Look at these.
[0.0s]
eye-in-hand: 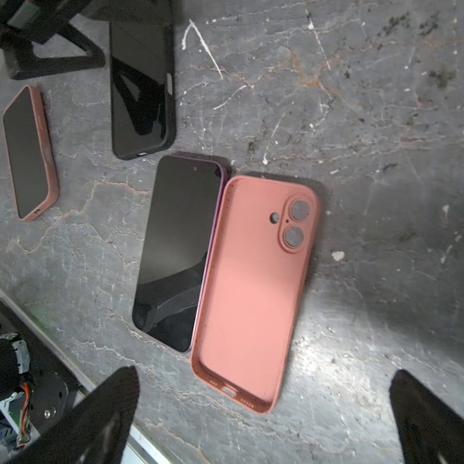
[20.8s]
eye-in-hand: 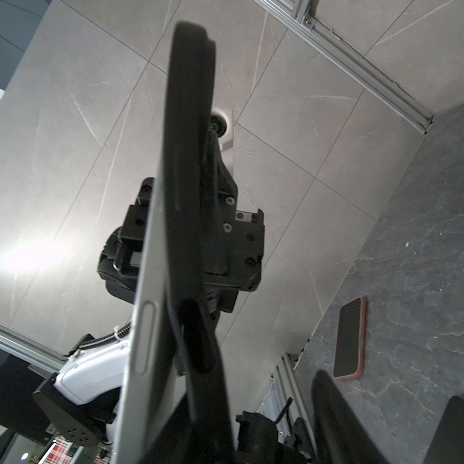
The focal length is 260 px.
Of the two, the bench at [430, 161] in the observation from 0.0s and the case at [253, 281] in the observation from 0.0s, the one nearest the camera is the bench.
